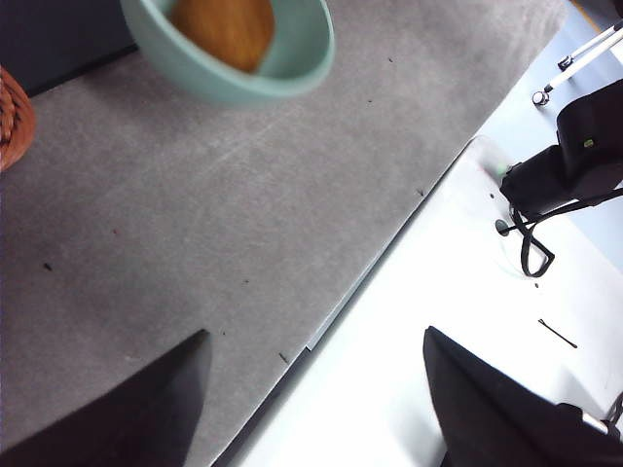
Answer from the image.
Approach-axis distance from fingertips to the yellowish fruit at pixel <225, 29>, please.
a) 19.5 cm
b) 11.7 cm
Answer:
a) 19.5 cm
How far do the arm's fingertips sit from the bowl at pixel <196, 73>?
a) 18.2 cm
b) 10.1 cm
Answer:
a) 18.2 cm
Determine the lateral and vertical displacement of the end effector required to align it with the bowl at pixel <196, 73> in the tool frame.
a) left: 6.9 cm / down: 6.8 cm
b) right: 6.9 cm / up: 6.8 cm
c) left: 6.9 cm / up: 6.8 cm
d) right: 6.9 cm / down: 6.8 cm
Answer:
c) left: 6.9 cm / up: 6.8 cm
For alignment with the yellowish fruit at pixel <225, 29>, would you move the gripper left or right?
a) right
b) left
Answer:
b) left
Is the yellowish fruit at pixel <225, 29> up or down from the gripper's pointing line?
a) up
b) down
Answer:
a) up
